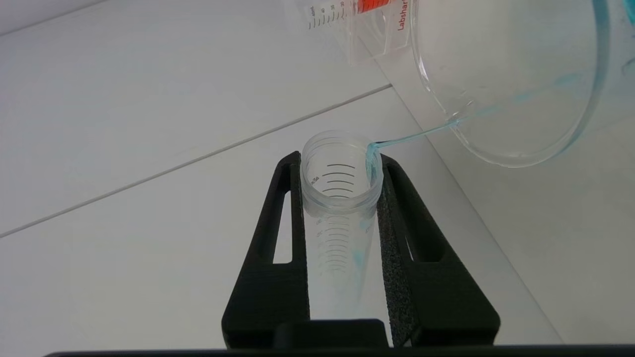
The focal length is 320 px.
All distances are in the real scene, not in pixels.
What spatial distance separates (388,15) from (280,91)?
0.613ft

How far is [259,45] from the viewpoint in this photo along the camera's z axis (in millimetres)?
472

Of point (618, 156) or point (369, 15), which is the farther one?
point (369, 15)

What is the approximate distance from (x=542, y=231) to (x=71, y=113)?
1.948 feet

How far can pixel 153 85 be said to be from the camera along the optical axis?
1.500ft

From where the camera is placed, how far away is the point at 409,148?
390mm

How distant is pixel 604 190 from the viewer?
0.211m

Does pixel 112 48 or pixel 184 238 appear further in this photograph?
pixel 112 48

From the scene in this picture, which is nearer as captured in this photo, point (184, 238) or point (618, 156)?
point (618, 156)

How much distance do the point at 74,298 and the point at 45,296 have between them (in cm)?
3.5

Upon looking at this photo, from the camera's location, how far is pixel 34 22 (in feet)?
1.779

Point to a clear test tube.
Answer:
(341, 198)

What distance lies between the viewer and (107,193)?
0.395 metres

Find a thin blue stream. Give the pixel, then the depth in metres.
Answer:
(412, 134), 0.397 metres

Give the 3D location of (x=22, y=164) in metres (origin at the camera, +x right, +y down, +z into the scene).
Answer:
(-0.390, -0.015, 0.424)

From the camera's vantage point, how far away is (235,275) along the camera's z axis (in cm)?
34.0

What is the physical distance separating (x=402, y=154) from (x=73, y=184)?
41.6 centimetres

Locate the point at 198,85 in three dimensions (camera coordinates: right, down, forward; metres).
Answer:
(-0.163, -0.128, 0.449)

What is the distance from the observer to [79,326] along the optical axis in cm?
33.5
